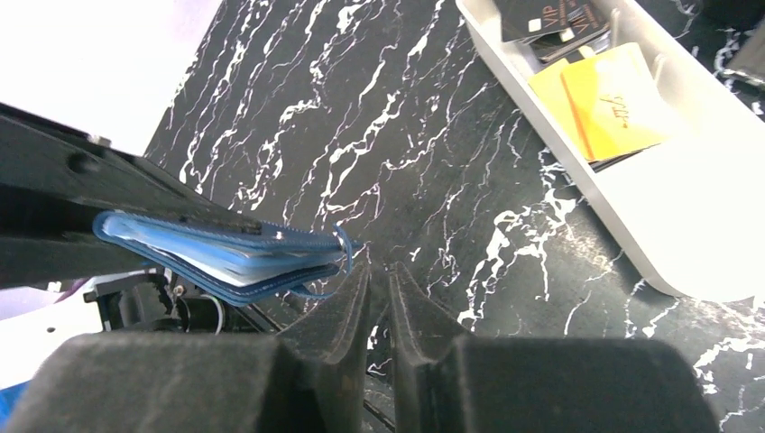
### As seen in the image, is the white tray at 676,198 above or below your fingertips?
above

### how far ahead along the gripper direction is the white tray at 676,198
0.136 meters

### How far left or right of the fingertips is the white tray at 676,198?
right by 0.254 meters

